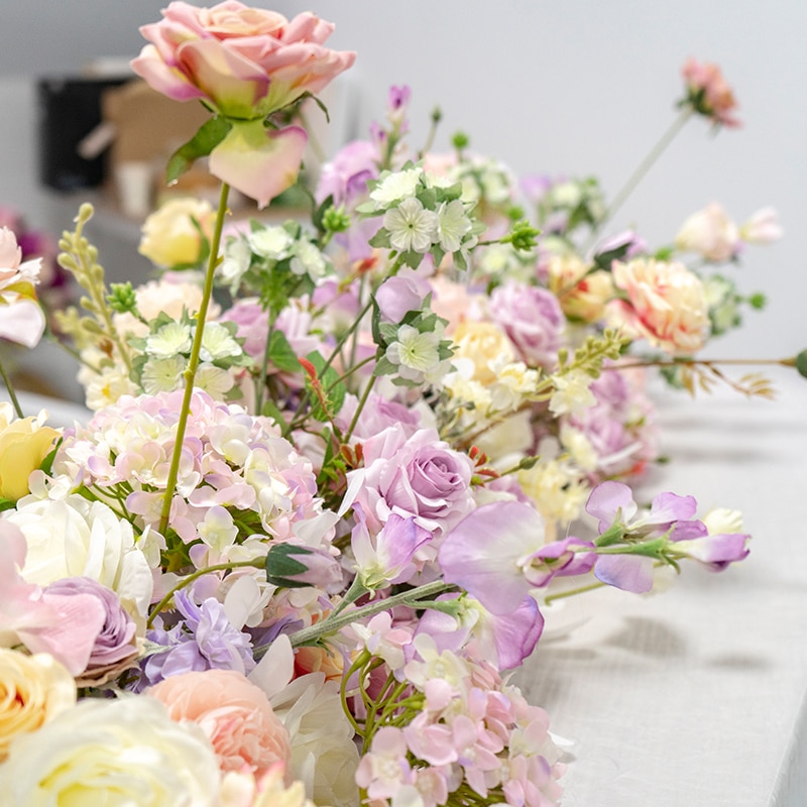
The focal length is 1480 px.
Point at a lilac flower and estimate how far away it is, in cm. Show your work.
Pixel: (198, 643)
Endpoints: (145, 660), (245, 633)
Span in pixels = √((245 − 145)² + (660 − 633)²) = 104 px
Physical span ≈ 5.0 cm
Depth = focal length × physical span / span in pixels = 1480 × 5.0 / 104 = 71.2 cm
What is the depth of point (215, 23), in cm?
68.6
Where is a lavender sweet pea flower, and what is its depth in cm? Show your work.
Pixel: (493, 554)
Endpoints: (474, 596), (516, 501)
Span in pixels = √((516 − 474)² + (596 − 501)²) = 104 px
Physical span ≈ 4.5 cm
Depth = focal length × physical span / span in pixels = 1480 × 4.5 / 104 = 64.0 cm
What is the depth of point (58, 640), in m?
0.645
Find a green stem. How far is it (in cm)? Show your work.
Pixel: (193, 358)
Endpoints: (162, 534), (226, 183)
Span in pixels = √((226 − 162)² + (534 − 183)²) = 357 px
Physical span ≈ 17.2 cm
Depth = focal length × physical span / span in pixels = 1480 × 17.2 / 357 = 71.3 cm
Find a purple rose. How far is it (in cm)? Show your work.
Pixel: (413, 480)
Endpoints: (352, 471), (470, 492)
Span in pixels = √((470 − 352)² + (492 − 471)²) = 120 px
Physical span ≈ 6.5 cm
Depth = focal length × physical span / span in pixels = 1480 × 6.5 / 120 = 80.2 cm
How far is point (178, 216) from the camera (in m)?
1.161
